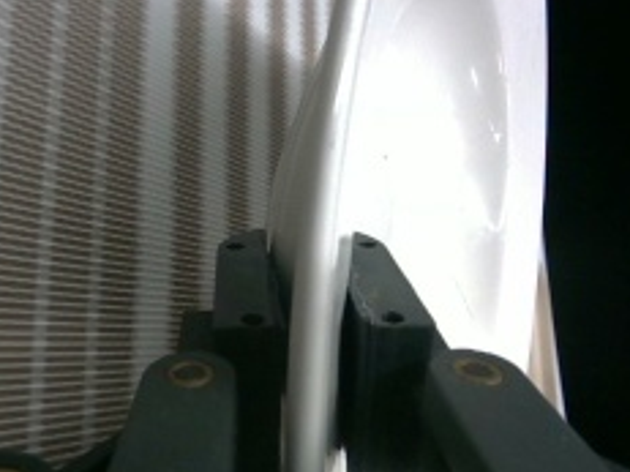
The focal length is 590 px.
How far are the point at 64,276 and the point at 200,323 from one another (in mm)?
54

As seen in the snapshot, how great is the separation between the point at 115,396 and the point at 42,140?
6.1 cm

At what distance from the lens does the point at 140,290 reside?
14.5 cm

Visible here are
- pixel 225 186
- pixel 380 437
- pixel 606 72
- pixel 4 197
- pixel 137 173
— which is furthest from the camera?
pixel 606 72

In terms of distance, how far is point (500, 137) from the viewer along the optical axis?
218 millimetres

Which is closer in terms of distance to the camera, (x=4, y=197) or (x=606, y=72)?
(x=4, y=197)

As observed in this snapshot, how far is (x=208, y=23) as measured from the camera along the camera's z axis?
0.586 ft

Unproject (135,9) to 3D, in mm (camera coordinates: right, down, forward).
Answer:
(-48, -60, 152)

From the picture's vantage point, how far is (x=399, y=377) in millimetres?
79

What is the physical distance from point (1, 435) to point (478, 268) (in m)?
0.171

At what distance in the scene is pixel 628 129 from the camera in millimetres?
1118

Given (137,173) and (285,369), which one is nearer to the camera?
(285,369)

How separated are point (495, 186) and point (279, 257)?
14.5 cm

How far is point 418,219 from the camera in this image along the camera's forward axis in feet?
0.688

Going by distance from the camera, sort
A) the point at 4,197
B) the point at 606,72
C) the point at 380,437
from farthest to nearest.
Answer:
the point at 606,72, the point at 4,197, the point at 380,437

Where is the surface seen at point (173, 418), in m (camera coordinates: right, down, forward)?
(-0.016, 0.020, 0.063)

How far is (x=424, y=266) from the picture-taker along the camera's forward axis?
0.694 feet

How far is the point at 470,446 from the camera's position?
0.062 metres

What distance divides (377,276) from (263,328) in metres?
0.022

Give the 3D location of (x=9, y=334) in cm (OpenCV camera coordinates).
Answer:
(-6.1, 2.0, 11.2)

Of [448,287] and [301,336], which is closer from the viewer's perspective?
[301,336]

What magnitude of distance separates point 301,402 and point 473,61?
155mm

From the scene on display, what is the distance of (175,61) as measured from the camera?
0.165 metres
